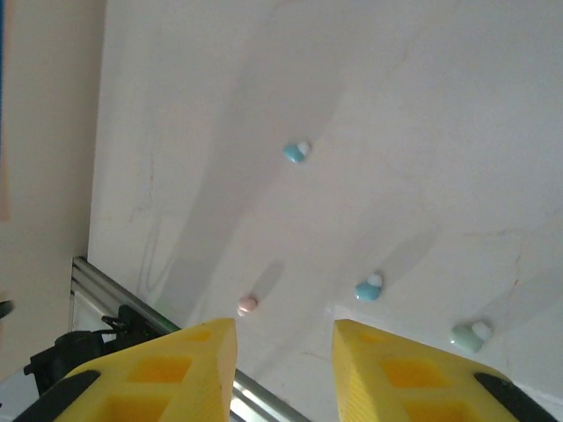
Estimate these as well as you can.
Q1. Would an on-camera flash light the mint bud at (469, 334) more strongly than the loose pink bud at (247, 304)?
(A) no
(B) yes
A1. (B)

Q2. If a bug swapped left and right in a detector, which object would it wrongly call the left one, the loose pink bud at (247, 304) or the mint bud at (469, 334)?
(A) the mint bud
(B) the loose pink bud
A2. (A)

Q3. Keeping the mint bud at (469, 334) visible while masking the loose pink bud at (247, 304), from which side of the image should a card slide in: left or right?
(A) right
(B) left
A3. (B)

